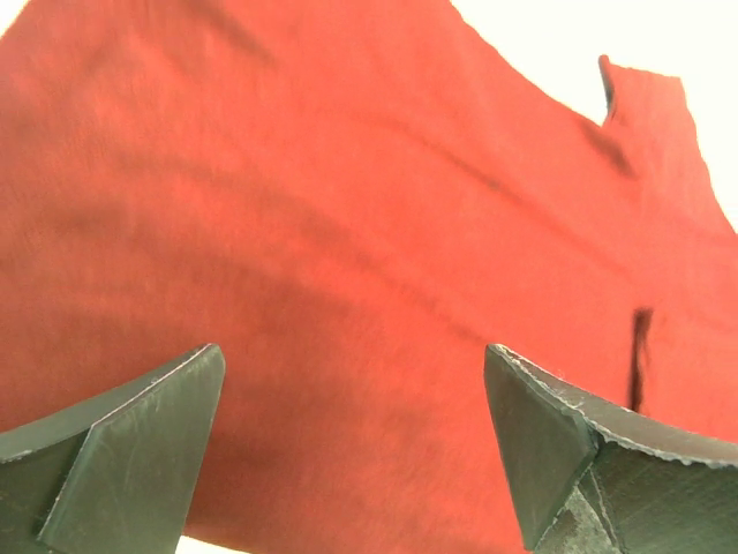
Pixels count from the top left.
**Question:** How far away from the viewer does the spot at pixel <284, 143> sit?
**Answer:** 21.1 centimeters

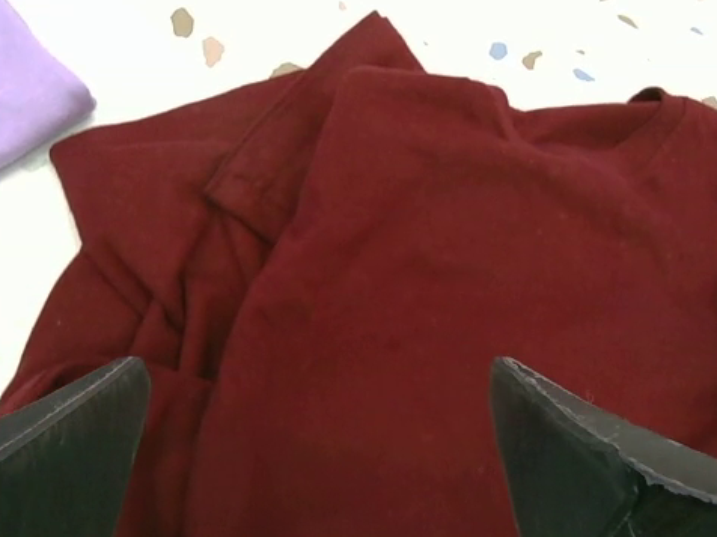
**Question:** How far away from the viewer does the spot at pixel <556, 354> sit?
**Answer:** 27.0 centimeters

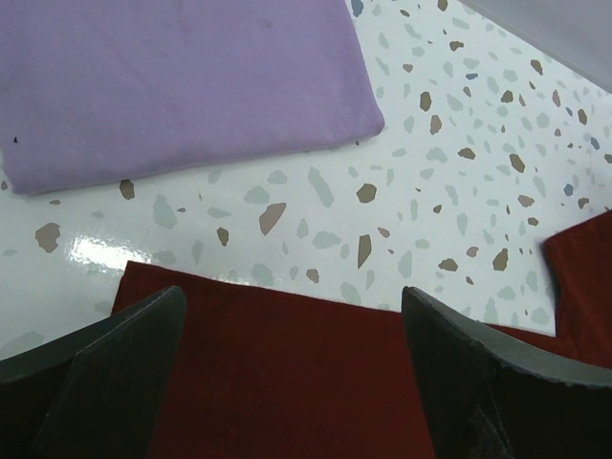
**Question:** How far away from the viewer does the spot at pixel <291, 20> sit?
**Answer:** 27.0 centimeters

